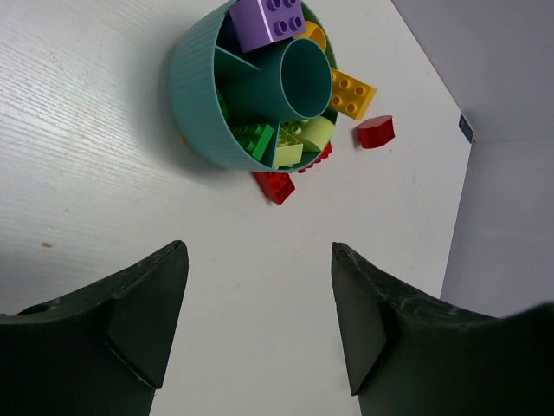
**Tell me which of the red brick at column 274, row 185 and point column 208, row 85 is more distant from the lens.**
The red brick at column 274, row 185

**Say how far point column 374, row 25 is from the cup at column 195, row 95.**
About 40.2 cm

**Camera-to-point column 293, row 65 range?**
About 29.7 cm

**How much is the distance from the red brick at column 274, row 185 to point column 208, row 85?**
About 16.8 cm

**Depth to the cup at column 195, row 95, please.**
About 25.8 cm

